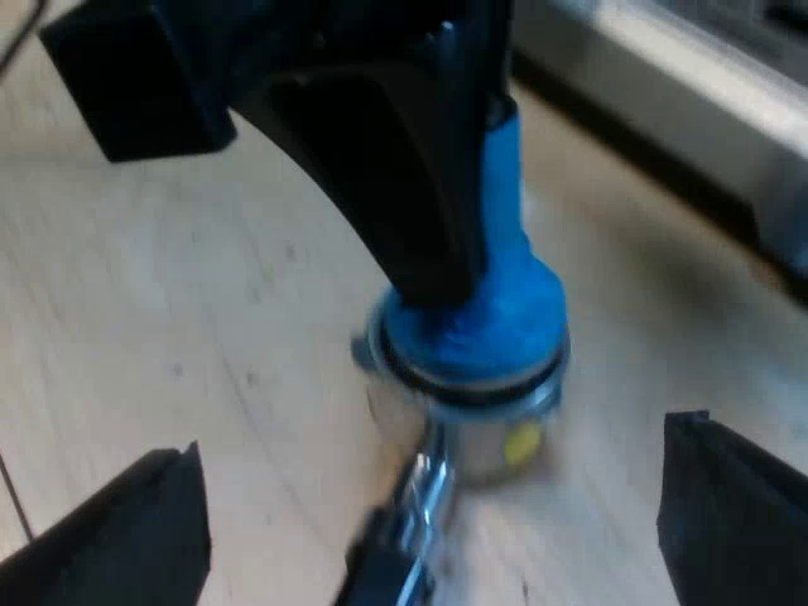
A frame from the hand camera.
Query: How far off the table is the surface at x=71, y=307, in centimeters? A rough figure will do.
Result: 0cm.
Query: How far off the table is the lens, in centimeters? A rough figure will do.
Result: 22cm.
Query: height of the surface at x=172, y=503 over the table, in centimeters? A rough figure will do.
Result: 14cm.
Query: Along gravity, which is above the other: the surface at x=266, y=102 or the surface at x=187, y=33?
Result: The surface at x=187, y=33.
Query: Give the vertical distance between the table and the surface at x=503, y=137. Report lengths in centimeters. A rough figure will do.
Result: 11cm.
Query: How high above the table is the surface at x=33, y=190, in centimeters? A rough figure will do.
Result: 0cm.
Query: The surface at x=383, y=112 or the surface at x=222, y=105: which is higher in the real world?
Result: The surface at x=222, y=105.
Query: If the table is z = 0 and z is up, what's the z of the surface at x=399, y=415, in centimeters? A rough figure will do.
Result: 3cm.
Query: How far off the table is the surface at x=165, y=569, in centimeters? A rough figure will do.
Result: 13cm.
